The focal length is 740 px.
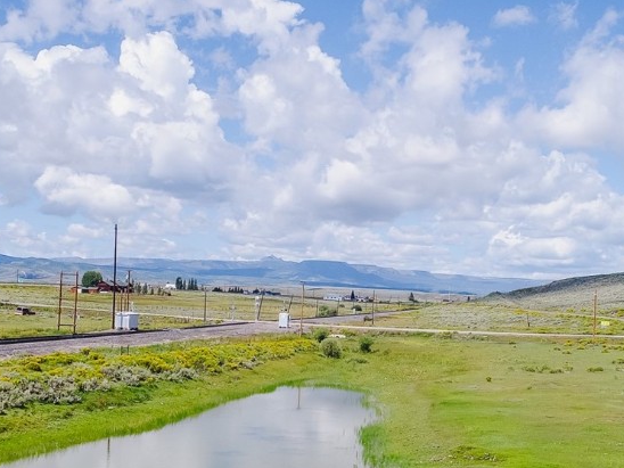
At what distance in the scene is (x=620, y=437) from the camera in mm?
23423

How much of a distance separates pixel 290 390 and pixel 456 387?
31.3 feet

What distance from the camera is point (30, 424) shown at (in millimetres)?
26127

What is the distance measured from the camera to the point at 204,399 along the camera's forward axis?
35.4 metres

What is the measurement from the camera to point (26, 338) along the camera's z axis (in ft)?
176

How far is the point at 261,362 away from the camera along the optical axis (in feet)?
159

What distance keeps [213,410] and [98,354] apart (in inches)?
407

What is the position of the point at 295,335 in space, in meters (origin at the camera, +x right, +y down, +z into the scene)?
(-1.43, 9.68, 69.37)

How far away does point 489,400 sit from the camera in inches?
1294

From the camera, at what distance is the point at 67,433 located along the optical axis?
25.8 meters

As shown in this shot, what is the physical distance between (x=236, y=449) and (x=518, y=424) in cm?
1030

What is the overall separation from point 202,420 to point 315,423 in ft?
15.5

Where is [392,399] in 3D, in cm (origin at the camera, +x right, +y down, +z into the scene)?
(409, 838, 3659)

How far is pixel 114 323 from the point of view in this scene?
7035cm

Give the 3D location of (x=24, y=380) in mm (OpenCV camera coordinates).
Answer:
(-11498, 6007, 30248)

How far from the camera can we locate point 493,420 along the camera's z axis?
27.3 metres
